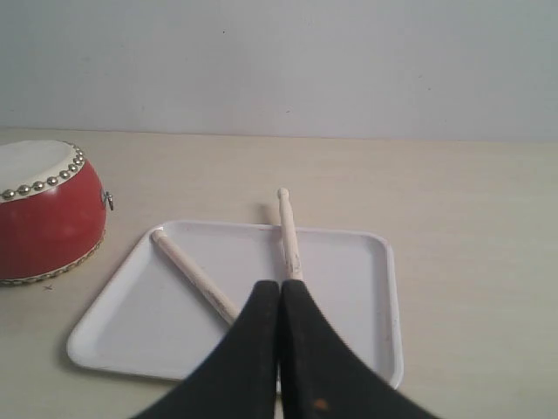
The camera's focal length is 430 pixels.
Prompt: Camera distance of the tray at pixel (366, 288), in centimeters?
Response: 38.8cm

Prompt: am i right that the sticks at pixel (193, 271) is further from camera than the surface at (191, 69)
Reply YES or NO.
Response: NO

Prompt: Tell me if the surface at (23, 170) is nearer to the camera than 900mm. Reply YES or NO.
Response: YES

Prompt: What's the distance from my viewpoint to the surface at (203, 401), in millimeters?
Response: 64mm

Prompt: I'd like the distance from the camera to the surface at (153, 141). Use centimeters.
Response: 69.1cm

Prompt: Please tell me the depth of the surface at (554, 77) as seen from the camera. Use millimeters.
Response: 583mm

